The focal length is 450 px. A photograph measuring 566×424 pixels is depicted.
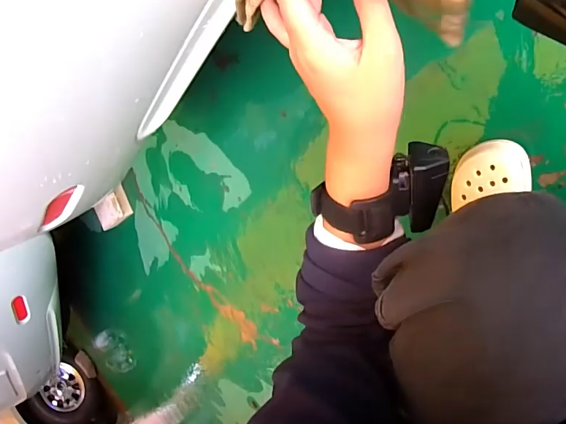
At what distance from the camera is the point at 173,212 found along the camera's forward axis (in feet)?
3.38

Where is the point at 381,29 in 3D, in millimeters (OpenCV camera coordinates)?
(54, -106, 241)

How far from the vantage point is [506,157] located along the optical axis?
1.558ft

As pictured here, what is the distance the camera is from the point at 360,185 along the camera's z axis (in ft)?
0.97

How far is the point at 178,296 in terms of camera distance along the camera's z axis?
47.65 inches

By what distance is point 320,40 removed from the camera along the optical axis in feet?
0.79

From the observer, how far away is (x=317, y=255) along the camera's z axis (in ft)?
1.10

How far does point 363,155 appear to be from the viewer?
0.932 ft

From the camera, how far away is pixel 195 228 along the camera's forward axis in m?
0.99

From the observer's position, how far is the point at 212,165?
0.88 meters
